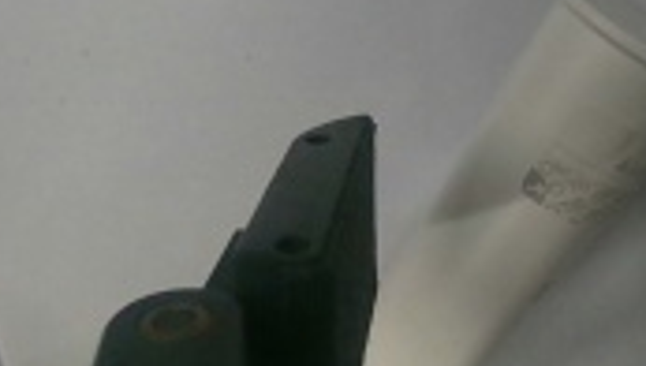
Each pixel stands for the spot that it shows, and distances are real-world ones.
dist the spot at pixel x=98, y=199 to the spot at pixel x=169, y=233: 1.8 cm
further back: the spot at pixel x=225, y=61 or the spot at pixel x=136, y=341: the spot at pixel x=225, y=61
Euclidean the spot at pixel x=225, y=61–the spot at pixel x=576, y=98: 7.4 cm
